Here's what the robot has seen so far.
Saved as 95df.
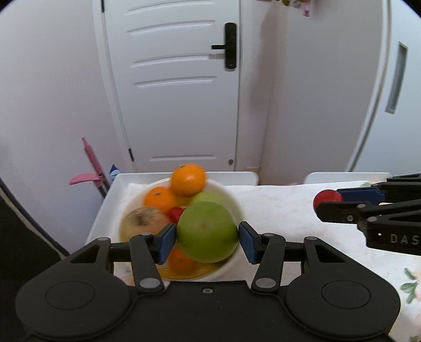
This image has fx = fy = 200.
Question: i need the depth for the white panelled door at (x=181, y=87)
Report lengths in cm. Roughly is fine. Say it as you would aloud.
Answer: one hundred four centimetres

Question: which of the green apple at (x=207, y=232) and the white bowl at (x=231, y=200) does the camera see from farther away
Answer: the white bowl

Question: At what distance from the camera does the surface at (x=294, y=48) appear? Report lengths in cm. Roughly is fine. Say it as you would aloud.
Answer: sixty-four centimetres

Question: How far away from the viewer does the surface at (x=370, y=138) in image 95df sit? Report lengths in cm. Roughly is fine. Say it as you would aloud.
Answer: thirty-seven centimetres

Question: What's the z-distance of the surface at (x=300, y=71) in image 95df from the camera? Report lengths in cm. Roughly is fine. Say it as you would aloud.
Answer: sixty-three centimetres

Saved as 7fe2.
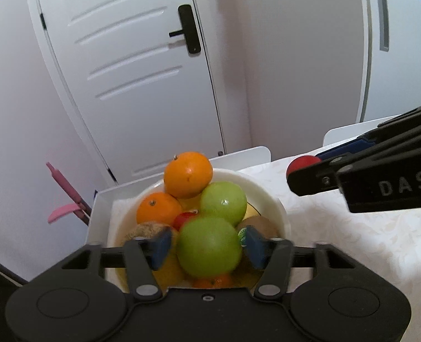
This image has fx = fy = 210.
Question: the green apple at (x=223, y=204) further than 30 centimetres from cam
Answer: no

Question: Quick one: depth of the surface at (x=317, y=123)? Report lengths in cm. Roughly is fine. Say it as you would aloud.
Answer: fifty-eight centimetres

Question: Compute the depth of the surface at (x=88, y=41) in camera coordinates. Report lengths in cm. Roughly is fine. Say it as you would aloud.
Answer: seventy-five centimetres

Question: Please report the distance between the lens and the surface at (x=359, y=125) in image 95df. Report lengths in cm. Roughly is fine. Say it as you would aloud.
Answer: thirty-six centimetres

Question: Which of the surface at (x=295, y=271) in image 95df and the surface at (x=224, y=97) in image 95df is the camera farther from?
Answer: the surface at (x=224, y=97) in image 95df

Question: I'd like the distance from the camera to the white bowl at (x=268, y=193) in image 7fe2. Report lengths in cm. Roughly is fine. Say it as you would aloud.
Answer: twenty-three centimetres

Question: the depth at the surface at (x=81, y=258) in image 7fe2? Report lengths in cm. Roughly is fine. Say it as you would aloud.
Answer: eight centimetres

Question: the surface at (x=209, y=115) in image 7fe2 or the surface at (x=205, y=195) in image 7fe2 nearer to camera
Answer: the surface at (x=205, y=195) in image 7fe2

